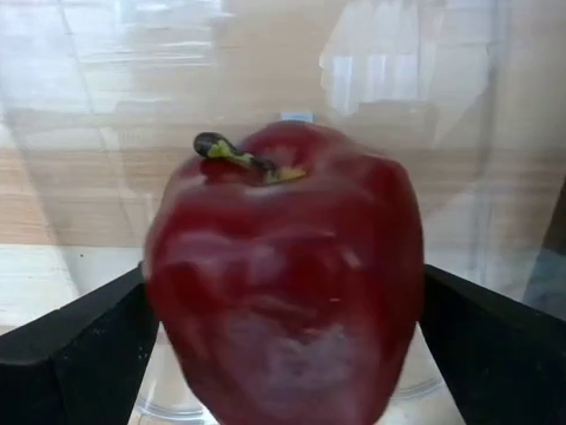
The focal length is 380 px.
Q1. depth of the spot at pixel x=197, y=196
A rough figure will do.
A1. The depth is 8 cm.

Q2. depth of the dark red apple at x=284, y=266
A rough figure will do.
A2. The depth is 7 cm.

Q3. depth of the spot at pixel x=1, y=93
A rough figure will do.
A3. The depth is 11 cm.

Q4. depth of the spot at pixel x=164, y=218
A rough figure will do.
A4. The depth is 8 cm.

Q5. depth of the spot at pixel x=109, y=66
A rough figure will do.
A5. The depth is 11 cm.

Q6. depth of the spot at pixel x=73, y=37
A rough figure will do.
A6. The depth is 10 cm.

